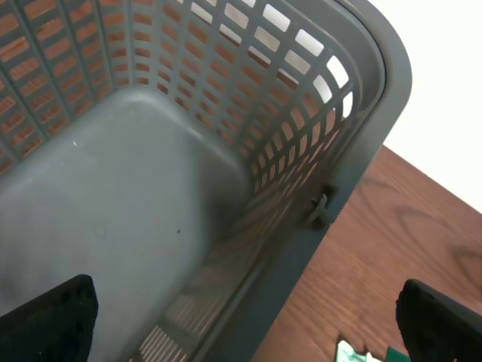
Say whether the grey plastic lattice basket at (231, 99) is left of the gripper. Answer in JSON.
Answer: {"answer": true}
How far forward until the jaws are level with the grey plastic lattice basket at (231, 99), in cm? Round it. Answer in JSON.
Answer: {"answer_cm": 32}
